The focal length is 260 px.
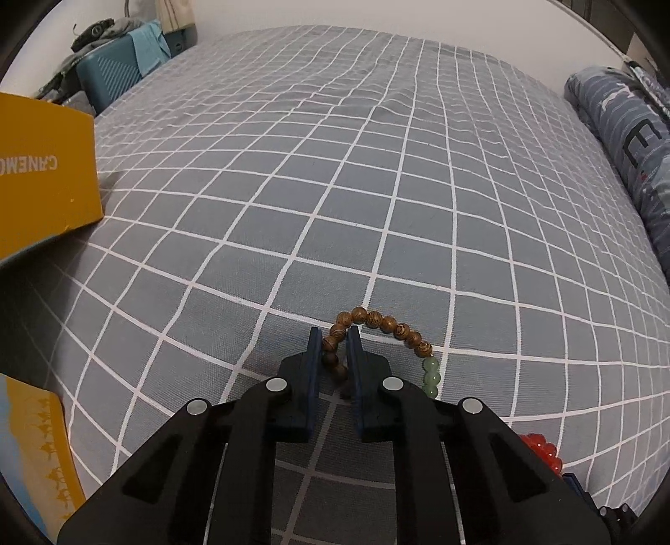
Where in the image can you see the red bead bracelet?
[540,451]

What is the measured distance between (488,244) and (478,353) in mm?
87

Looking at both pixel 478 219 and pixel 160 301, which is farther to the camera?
pixel 478 219

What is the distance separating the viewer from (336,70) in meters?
0.395

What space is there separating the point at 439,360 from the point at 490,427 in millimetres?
70

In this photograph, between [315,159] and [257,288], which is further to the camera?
[315,159]

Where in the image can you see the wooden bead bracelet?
(379,325)

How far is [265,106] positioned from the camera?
292 mm

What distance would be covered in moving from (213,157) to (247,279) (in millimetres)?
158

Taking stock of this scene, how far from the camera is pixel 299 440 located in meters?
0.060

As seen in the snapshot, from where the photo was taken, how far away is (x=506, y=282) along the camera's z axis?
0.147 meters

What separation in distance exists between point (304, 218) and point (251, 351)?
0.094 metres

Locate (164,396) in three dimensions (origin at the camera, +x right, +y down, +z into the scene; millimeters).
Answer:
(-87, 62, 101)

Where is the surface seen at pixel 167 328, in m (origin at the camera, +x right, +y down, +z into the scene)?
(-0.094, 0.030, 0.122)

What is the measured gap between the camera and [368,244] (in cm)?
16.0

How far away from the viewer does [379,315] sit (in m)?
0.127

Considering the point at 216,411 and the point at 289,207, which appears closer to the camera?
the point at 216,411

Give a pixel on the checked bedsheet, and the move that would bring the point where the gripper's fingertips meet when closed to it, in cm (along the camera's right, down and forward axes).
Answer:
(356,189), offset (1.8, -10.1, 6.0)

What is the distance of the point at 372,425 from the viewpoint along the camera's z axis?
0.061 meters

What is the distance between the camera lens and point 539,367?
0.113 m
